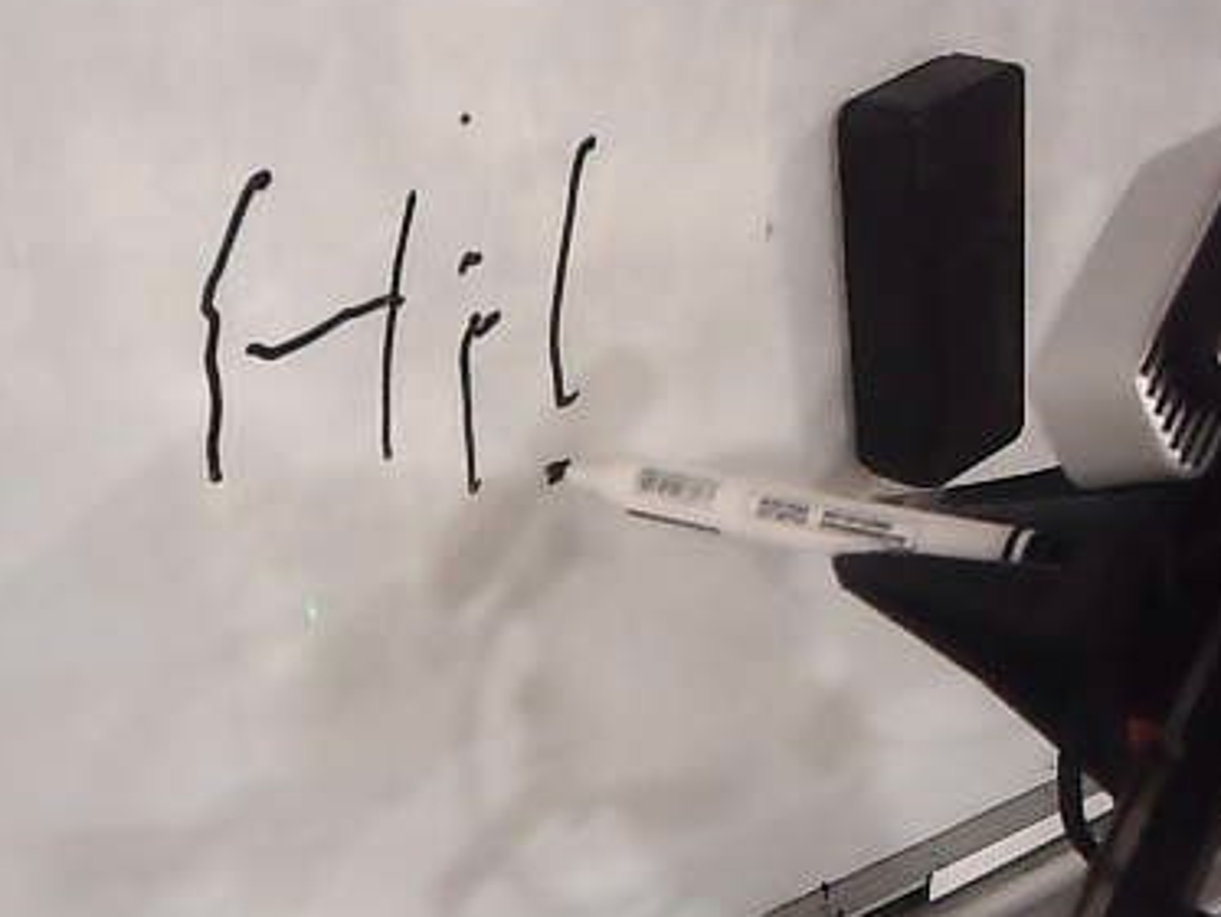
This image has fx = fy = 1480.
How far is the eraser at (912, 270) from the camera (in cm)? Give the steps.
Physical span ≈ 5.6 cm
Edges: (839, 270), (1022, 270)
Span in the image = 1022 - 839 = 183 px
Distance from the camera = focal length * physical span / span in the image = 1480 * 5.6 / 183 = 45.3 cm
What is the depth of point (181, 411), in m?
0.334
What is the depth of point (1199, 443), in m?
0.245
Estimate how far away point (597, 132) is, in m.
0.373
